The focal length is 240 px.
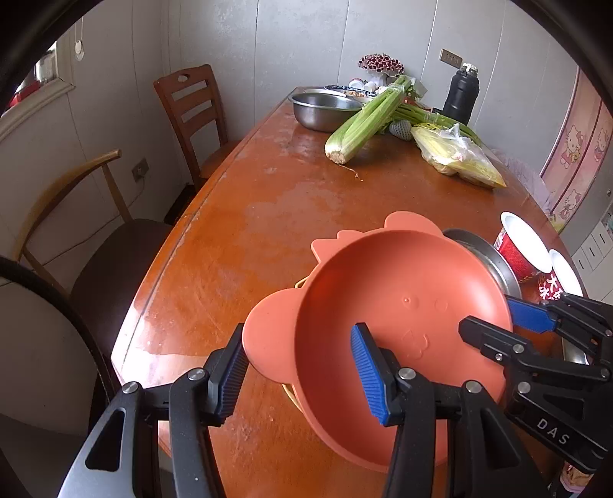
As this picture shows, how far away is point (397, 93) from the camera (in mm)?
372

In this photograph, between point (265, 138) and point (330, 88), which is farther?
point (330, 88)

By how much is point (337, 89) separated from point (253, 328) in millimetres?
811

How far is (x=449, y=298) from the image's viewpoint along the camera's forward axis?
0.143m

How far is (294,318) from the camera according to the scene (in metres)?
0.109

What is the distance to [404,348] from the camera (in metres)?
0.126

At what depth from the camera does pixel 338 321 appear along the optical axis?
0.128 m

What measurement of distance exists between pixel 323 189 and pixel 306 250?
11.1 centimetres

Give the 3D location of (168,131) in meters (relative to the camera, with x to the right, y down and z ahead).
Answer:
(-0.715, -0.721, 0.938)

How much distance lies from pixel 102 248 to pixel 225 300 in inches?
28.56

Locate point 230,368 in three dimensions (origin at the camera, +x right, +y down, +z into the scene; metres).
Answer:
(-0.028, 0.039, 0.082)

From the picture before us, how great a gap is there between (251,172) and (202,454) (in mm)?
332

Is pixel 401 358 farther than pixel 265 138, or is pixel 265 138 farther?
pixel 265 138

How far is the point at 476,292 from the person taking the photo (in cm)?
13.7

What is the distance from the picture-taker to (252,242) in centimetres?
23.2

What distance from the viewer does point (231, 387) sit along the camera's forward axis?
0.078 metres

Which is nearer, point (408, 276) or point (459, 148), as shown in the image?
point (408, 276)

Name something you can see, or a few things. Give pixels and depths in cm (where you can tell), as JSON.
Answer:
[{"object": "wooden table", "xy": [249, 237], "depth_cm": 23.5}, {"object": "orange bear-faced plate", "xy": [402, 306], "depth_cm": 14.1}, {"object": "black flask", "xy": [460, 95], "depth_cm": 47.5}, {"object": "plastic bag", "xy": [456, 157], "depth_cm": 33.3}, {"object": "steel bowl", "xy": [322, 107], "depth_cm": 36.6}, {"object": "yellow plate", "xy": [300, 282]}]
